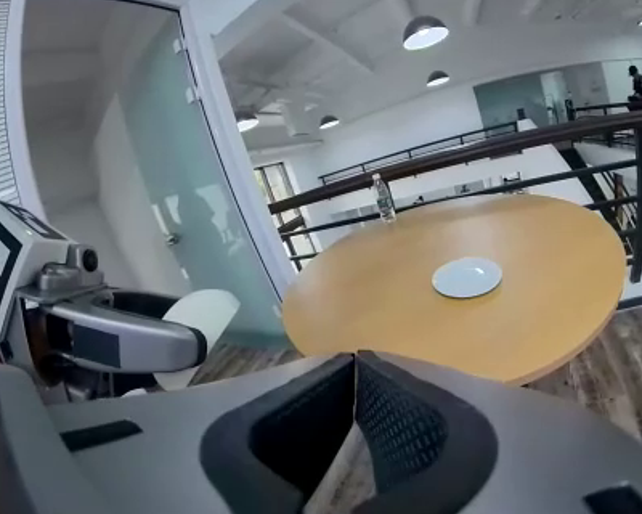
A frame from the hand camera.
Distance of the white disc at <466, 280> from camera < 700 mm? Yes or no?
yes

Distance of the table at <490, 325> from camera < 600 mm? Yes or no?
yes

Distance of the surface at <485, 82> from camera < 8000 mm? Yes or no?
yes

Distance of the surface at <576, 148> from camera < 1800 mm? Yes or no?
no

Distance of the surface at <206, 314> from camera < 300 mm? Yes or no?
yes

Distance of the surface at <576, 124> from camera < 310 mm? Yes or no?
no

Quick sanity check: the surface at <236, 92> more than 8000 mm out from the camera? Yes or no?
no

